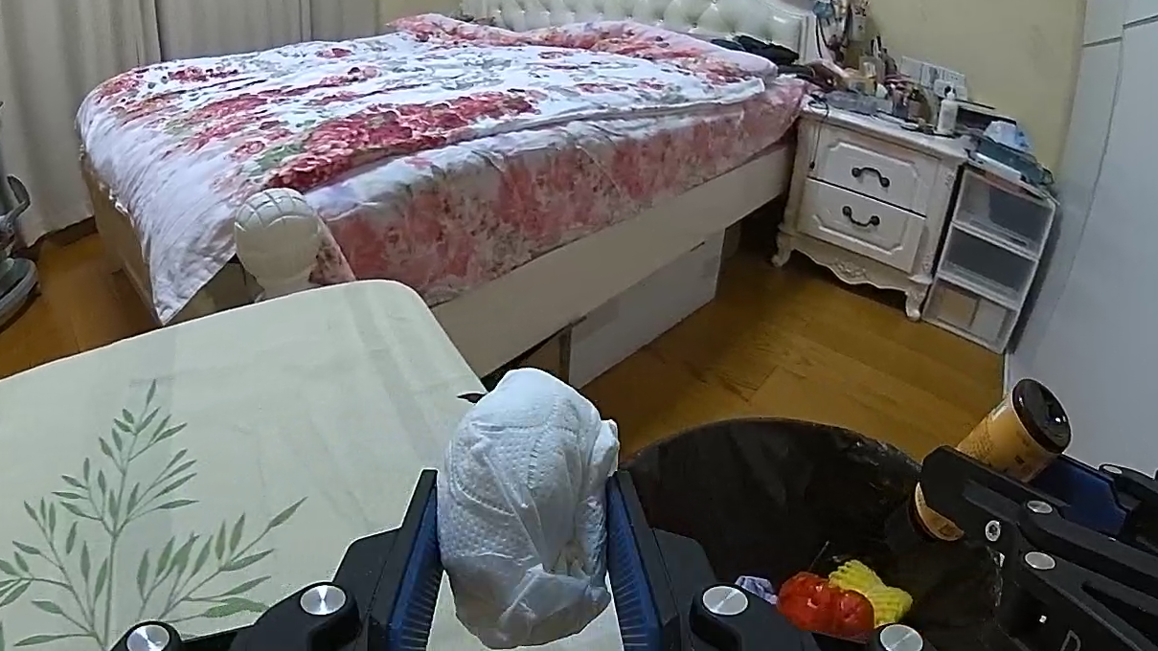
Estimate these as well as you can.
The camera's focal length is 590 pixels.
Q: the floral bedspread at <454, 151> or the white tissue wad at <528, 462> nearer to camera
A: It looks like the white tissue wad is nearer.
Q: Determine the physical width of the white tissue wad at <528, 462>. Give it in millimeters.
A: Around 30 mm, I'd say.
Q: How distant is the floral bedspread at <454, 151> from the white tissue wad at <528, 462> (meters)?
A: My estimate is 0.715 m.
